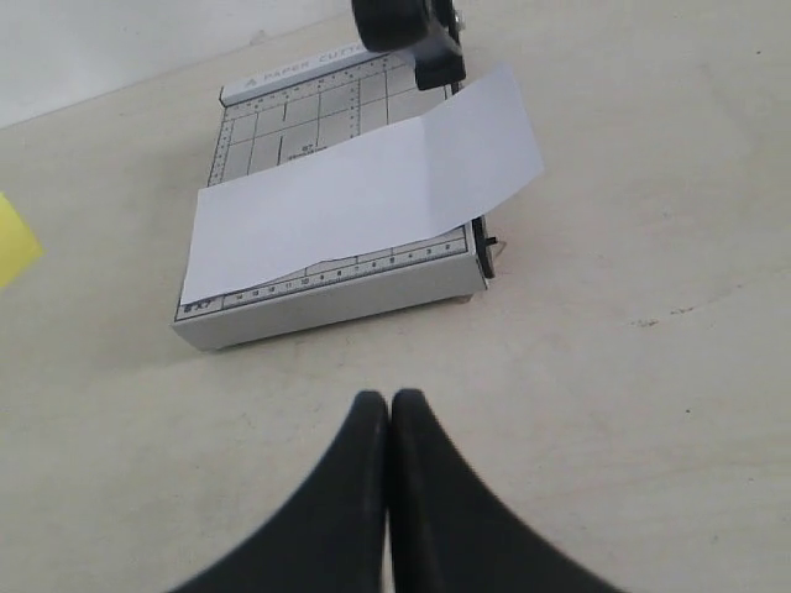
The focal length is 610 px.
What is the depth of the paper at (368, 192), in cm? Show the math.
Real span ≈ 21.4 cm
Edge pixels: (188, 267), (530, 126)
Span in the image = √((530 − 188)² + (267 − 126)²) = 370 px
Distance = focal length × real span / span in the image = 610 × 21.4 / 370 = 35.3 cm
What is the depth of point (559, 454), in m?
0.269
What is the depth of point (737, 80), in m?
0.366
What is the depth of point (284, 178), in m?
0.394
